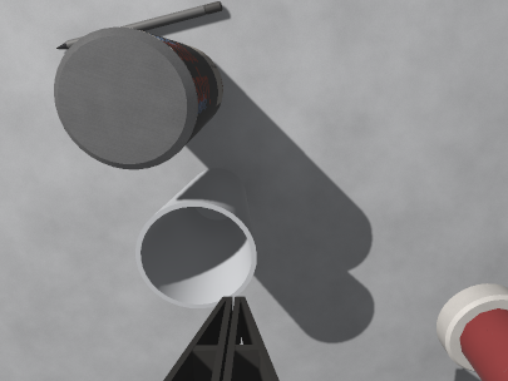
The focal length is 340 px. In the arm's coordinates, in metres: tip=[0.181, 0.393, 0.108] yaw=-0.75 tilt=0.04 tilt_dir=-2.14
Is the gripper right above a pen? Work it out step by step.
Pen: pixel (164, 19)
Where the gripper would land: (249, 167)
Error right in the picture ~ -0.062 m
Error up in the picture ~ 0.117 m
Picture right, in the arm's axes = (cos(yaw), sin(yaw)) = (cos(-0.75), sin(-0.75)) = (0.732, -0.682)
Picture up, in the arm's axes = (-sin(yaw), cos(yaw)) = (0.682, 0.732)
Move = error right * picture right + error up * picture up = -0.062 * (0.732, -0.682) + 0.117 * (0.682, 0.732) = (0.034, 0.128) m
Goal = tip + move = (0.181, 0.393) + (0.034, 0.128) = (0.215, 0.521) m
Distance to move = sqrt(0.034**2 + 0.128**2) = 0.132 m
Lined up (within 0.02 m)? 0.132 >= 0.02, so no
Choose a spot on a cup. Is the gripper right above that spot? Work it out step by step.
Cup: pixel (200, 242)
Where the gripper would land: (249, 167)
Error right in the picture ~ -0.039 m
Error up in the picture ~ -0.050 m
Picture right, in the arm's axes = (cos(yaw), sin(yaw)) = (cos(-0.75), sin(-0.75)) = (0.732, -0.682)
Picture up, in the arm's axes = (-sin(yaw), cos(yaw)) = (0.682, 0.732)
Move = error right * picture right + error up * picture up = -0.039 * (0.732, -0.682) + (-0.050) * (0.682, 0.732) = (-0.063, -0.010) m
Goal = tip + move = (0.181, 0.393) + (-0.063, -0.010) = (0.118, 0.383) m
Distance to move = sqrt((-0.063)**2 + (-0.010)**2) = 0.064 m
Lined up (within 0.02 m)? 0.064 >= 0.02, so no
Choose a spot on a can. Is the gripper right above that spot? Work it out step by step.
Can: pixel (134, 95)
Where the gripper would land: (249, 167)
Error right in the picture ~ -0.048 m
Error up in the picture ~ 0.070 m
Picture right, in the arm's axes = (cos(yaw), sin(yaw)) = (cos(-0.75), sin(-0.75)) = (0.732, -0.682)
Picture up, in the arm's axes = (-sin(yaw), cos(yaw)) = (0.682, 0.732)
Move = error right * picture right + error up * picture up = -0.048 * (0.732, -0.682) + 0.070 * (0.682, 0.732) = (0.013, 0.084) m
Goal = tip + move = (0.181, 0.393) + (0.013, 0.084) = (0.194, 0.477) m
Distance to move = sqrt(0.013**2 + 0.084**2) = 0.085 m
Lined up (within 0.02 m)? 0.085 >= 0.02, so no
